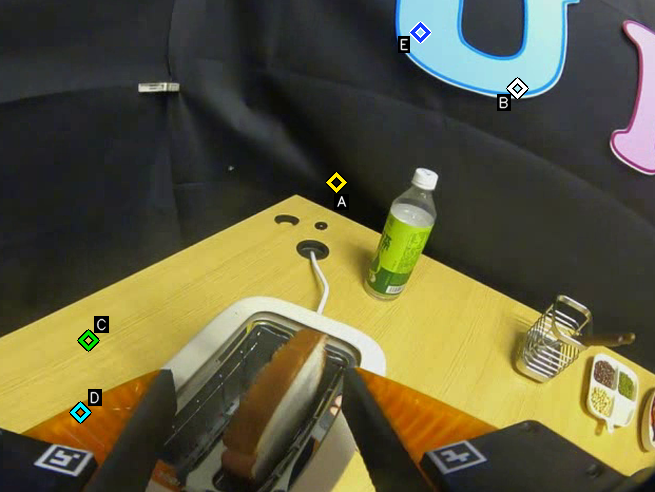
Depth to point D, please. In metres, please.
about 0.083 m
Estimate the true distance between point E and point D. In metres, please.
about 0.662 m
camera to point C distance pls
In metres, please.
about 0.334 m
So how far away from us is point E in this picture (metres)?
about 0.465 m
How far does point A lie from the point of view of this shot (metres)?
about 0.719 m
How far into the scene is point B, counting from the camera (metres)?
about 0.443 m
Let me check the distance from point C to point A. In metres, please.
about 0.570 m
